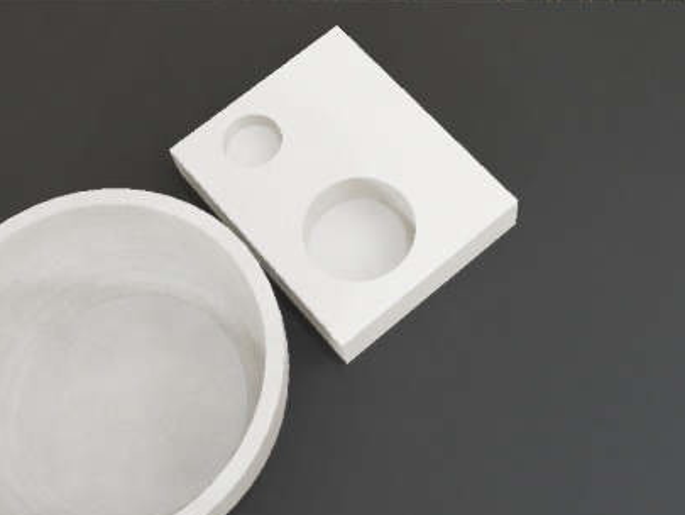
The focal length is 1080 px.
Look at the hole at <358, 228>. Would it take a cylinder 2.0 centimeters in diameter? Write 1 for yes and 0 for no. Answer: 1
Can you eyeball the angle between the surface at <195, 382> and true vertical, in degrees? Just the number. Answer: 90
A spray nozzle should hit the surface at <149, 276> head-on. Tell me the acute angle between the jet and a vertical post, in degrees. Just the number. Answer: 58
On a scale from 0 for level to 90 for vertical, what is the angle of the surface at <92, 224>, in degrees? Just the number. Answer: 85
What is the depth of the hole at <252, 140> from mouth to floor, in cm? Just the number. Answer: 0.7
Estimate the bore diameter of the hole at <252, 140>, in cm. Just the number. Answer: 1.9
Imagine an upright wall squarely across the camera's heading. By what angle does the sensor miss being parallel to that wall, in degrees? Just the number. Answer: 67
